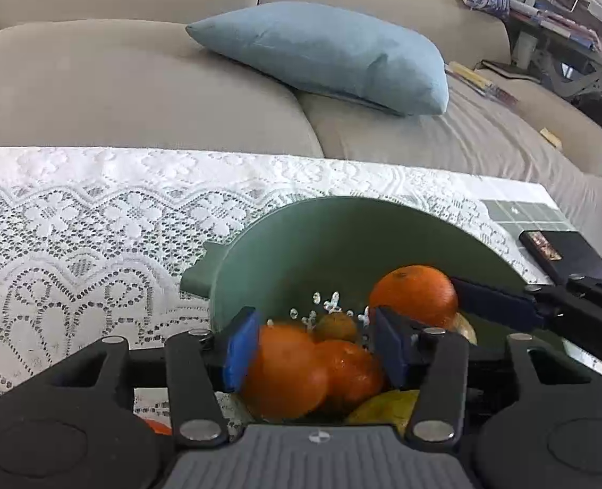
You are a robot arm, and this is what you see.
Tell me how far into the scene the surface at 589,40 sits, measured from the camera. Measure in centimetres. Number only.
91

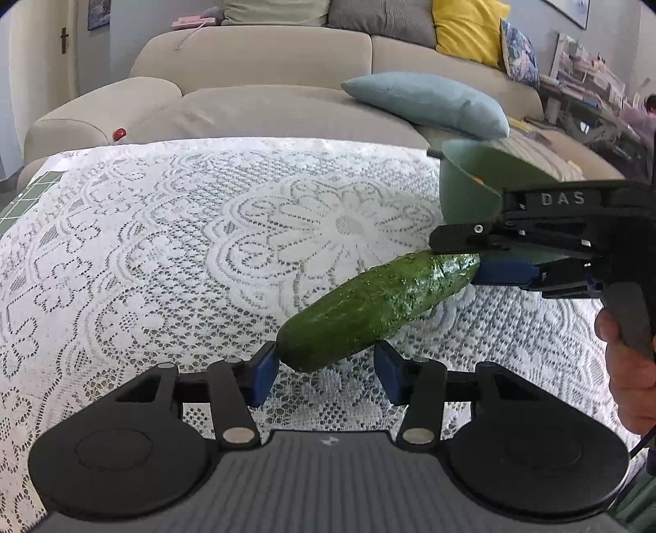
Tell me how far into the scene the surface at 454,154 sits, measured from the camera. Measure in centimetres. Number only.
31

